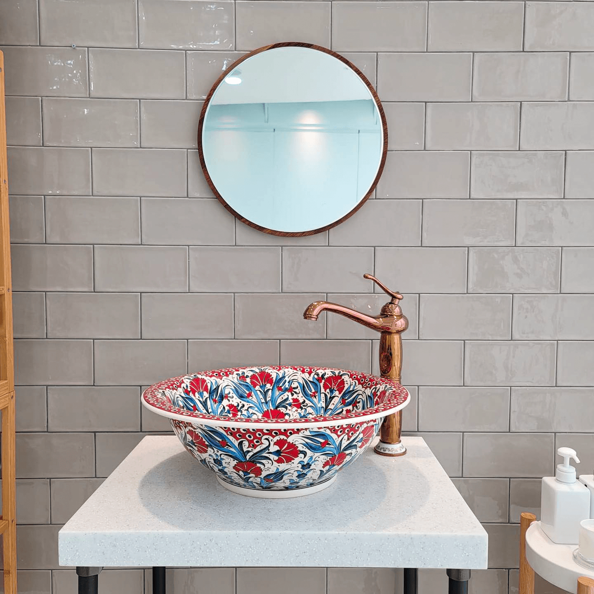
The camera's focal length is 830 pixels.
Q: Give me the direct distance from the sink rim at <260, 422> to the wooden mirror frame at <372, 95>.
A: It's about 78.0 cm.
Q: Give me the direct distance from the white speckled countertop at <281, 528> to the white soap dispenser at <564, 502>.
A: It's about 59.8 cm.
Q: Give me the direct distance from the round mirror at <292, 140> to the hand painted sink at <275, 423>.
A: It's about 69.2 cm.
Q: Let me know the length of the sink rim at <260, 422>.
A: It's 40.7 cm long.
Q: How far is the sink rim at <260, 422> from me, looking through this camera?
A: I'd estimate 122.0 cm.
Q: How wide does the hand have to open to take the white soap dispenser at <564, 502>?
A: I'd say 9.0 cm.
